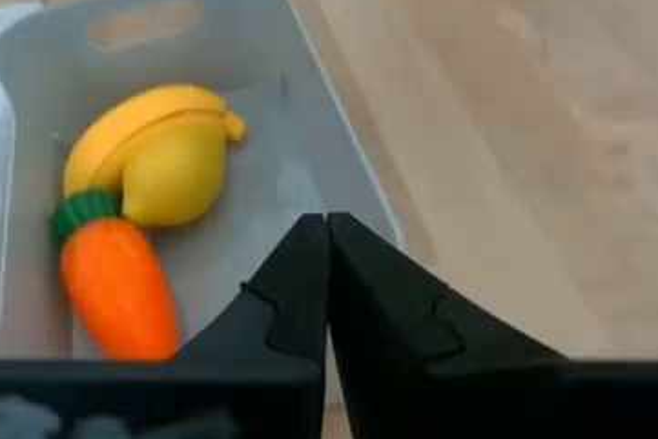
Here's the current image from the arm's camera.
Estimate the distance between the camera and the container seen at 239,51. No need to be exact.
33 cm.
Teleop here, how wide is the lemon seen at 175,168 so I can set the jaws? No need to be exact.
4 cm.
